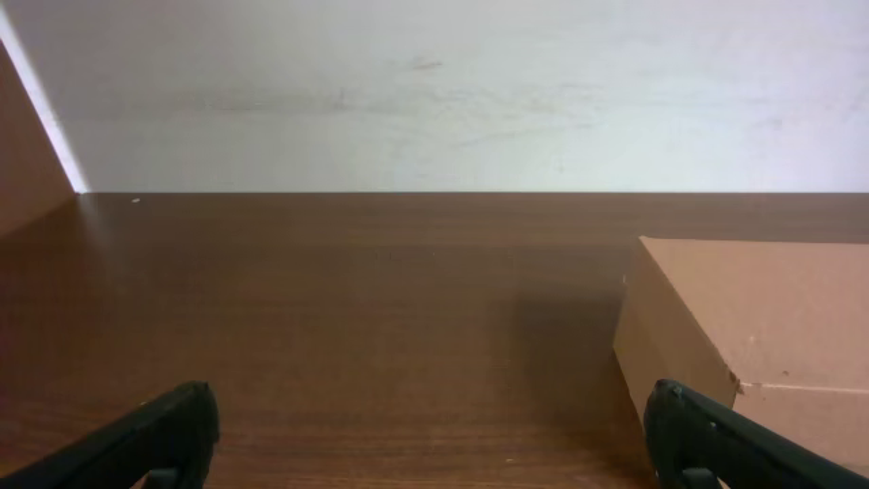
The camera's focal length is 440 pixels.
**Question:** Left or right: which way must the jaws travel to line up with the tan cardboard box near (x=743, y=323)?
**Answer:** Right.

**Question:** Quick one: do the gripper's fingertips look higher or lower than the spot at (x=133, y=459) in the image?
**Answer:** Higher.

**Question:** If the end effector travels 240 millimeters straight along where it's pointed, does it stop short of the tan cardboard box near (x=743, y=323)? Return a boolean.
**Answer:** False

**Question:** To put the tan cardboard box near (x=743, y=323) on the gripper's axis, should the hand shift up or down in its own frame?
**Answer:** Down.

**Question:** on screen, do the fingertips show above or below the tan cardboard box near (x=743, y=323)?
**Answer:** Below.

